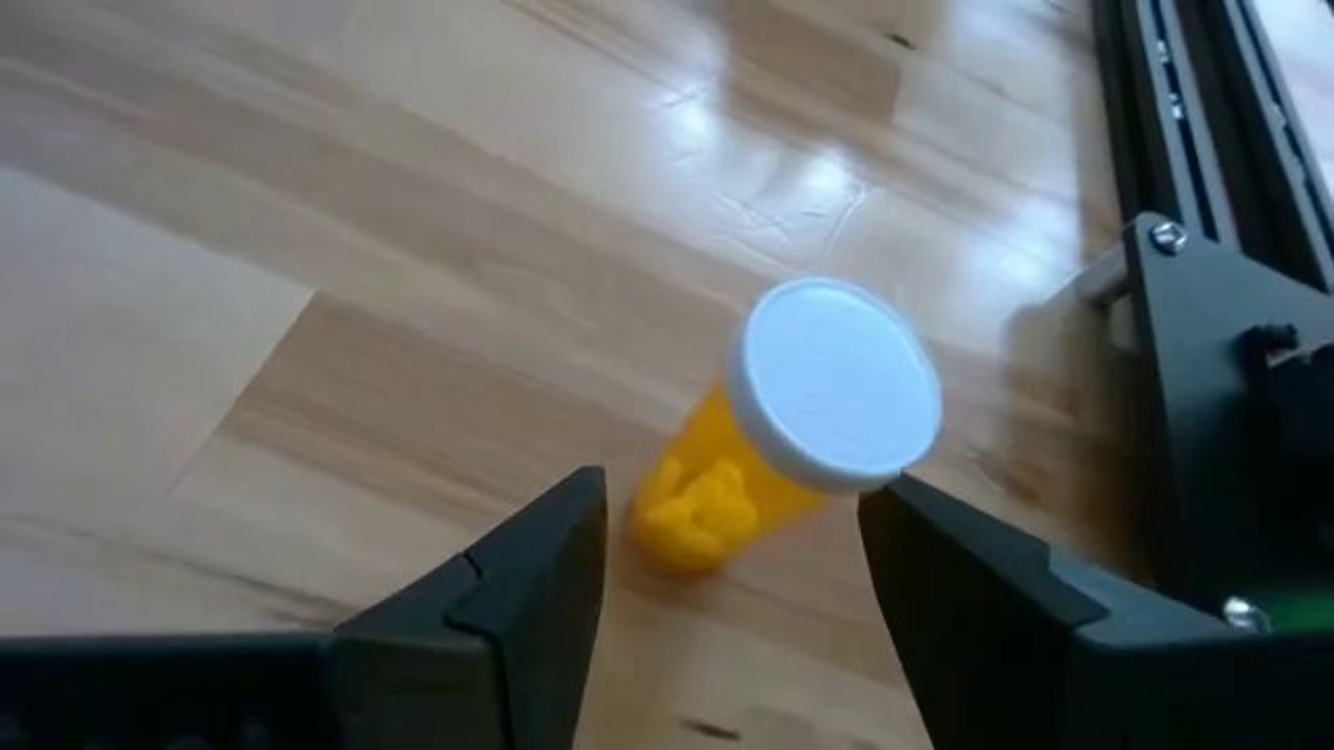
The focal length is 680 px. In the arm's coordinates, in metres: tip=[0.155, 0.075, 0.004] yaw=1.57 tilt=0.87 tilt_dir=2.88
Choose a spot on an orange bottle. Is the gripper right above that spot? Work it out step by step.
Orange bottle: pixel (803, 436)
Spot straight below the gripper: (744, 491)
Error right in the picture ≈ -0.007 m (measured parallel to the ground, though from here the point appears right of the landing spot)
Error up in the picture ≈ -0.006 m (measured parallel to the ground, though from here the point appears above the landing spot)
Picture right, in the arm's axes = (cos(yaw), sin(yaw)) = (cos(1.57), sin(1.57)) = (0.001, 1.000)
Picture up, in the arm's axes = (-sin(yaw), cos(yaw)) = (-1.000, 0.001)
Move = error right · picture right + error up · picture up = -0.007 · (0.001, 1.000) + (-0.006) · (-1.000, 0.001) = (0.006, -0.007) m
Goal = tip + move = (0.155, 0.075) + (0.006, -0.007) = (0.161, 0.068) m
Distance to move = √(0.006² + (-0.007)²) = 0.009 m
Lined up (within 0.02 m)? 0.009 < 0.02, so yes
